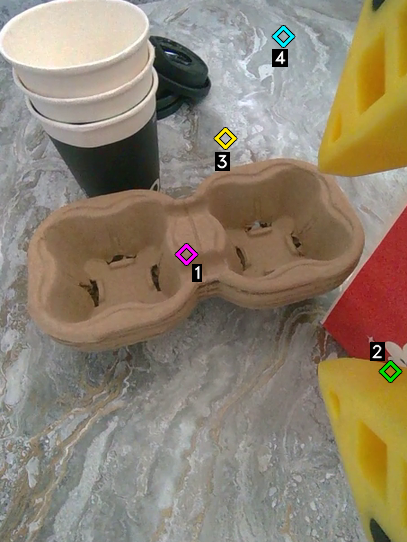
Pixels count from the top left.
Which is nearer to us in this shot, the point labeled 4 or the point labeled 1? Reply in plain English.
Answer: Of the two, the point labeled 4 and the point labeled 1, the one nearest the camera is the point labeled 1.
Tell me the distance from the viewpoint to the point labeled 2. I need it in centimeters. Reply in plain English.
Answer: The camera is separated from the point labeled 2 by 8.4 centimeters.
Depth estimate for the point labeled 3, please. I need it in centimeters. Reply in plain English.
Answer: The point labeled 3 is at a depth of 36.6 centimeters.
